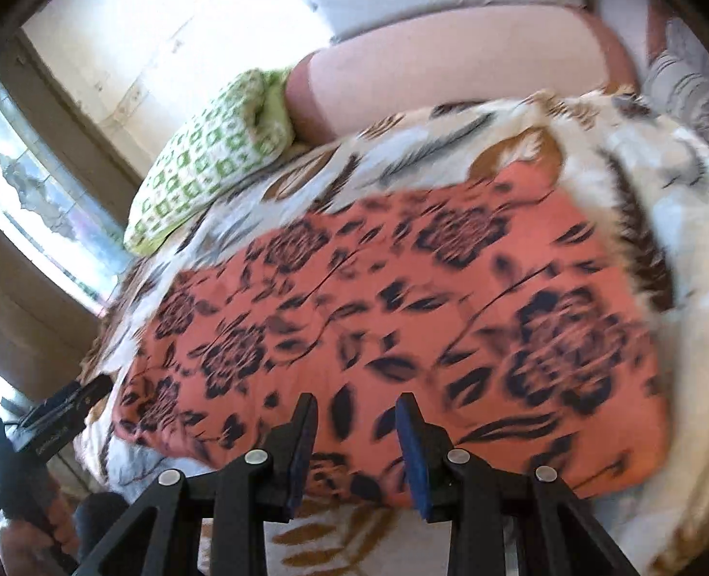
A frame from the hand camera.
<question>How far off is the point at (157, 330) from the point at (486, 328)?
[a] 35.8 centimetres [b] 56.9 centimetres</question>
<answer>a</answer>
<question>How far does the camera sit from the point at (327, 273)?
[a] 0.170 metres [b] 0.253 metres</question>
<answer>b</answer>
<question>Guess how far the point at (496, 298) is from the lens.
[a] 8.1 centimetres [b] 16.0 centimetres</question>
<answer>b</answer>
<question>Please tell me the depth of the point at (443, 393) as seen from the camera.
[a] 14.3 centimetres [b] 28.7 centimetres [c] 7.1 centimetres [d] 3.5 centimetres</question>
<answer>a</answer>
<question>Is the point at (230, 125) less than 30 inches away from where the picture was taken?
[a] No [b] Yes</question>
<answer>b</answer>
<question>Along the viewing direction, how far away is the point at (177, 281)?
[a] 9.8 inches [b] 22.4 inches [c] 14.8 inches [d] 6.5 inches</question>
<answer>c</answer>
